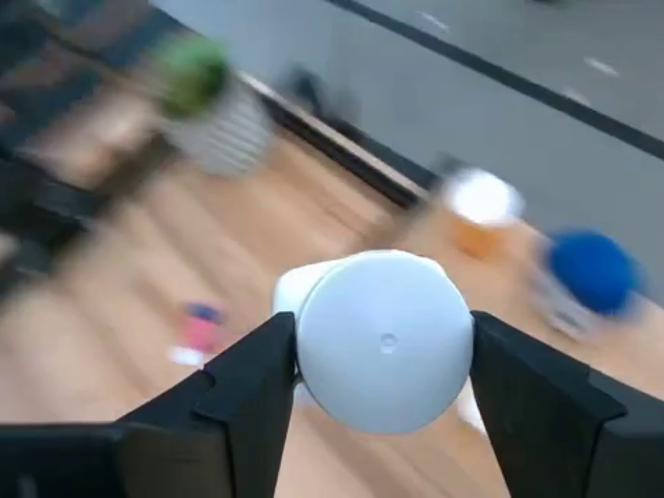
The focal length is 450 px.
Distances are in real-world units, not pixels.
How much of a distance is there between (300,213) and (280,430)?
0.560 meters

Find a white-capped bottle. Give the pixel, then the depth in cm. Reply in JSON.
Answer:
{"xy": [386, 339], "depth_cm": 9.8}

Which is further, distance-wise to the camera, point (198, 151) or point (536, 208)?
point (536, 208)

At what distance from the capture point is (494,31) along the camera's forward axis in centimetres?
192.2

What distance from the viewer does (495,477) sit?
0.317 m

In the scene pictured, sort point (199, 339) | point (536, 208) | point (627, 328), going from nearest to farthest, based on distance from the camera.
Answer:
1. point (627, 328)
2. point (199, 339)
3. point (536, 208)

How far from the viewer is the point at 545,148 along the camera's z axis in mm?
1591

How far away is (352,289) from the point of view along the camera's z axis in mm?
100

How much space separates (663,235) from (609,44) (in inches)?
34.44

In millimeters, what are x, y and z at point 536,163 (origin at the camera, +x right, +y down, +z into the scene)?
(725, -302, 1568)

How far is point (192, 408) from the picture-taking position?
0.201 ft

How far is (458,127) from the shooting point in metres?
1.716

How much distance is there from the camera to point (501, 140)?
1647mm

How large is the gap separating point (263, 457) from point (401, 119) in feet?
6.005

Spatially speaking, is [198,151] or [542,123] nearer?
[198,151]

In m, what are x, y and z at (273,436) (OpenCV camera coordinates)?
(-0.011, 0.034, 0.081)

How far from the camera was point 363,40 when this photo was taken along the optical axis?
2.078 meters

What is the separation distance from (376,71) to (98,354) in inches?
67.51
